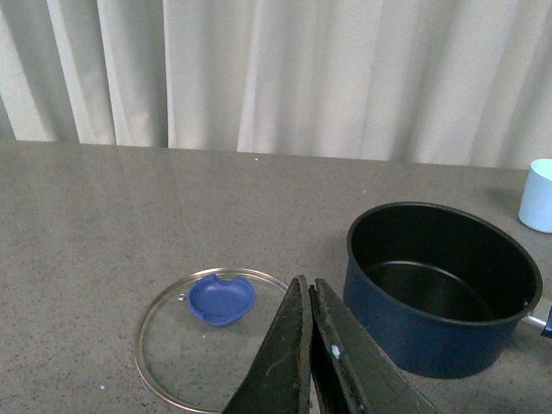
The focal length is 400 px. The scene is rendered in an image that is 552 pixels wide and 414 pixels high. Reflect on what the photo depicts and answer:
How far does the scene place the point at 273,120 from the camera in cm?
70.5

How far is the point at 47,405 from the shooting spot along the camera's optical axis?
0.31 metres

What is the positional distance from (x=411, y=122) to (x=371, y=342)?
0.70 metres

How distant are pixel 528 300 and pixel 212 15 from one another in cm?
55.8

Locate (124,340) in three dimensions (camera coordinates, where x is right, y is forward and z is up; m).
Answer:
(-0.142, 0.373, -0.126)

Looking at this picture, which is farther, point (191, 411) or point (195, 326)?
point (195, 326)

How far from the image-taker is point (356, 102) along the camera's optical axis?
67.0 centimetres

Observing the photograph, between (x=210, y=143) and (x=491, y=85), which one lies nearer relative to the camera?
(x=491, y=85)

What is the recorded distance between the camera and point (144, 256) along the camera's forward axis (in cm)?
48.1

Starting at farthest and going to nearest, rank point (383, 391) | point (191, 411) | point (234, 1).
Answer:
point (234, 1), point (191, 411), point (383, 391)

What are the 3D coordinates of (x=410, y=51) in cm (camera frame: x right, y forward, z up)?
(21.0, 62.9, 24.3)

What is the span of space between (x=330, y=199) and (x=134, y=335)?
34.4 cm

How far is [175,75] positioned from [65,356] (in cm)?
45.1

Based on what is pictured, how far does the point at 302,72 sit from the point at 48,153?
48.0 cm

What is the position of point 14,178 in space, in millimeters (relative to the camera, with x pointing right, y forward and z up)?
(-425, 640, 46)

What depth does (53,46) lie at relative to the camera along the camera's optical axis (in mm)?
661

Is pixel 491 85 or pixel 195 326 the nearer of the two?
pixel 195 326

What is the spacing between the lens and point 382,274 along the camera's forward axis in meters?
0.46

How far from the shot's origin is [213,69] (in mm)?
661

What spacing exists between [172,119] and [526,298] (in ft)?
1.87

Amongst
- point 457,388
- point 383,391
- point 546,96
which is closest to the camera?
point 383,391

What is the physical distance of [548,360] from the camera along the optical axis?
1.232ft

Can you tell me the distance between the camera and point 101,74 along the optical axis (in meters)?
0.67
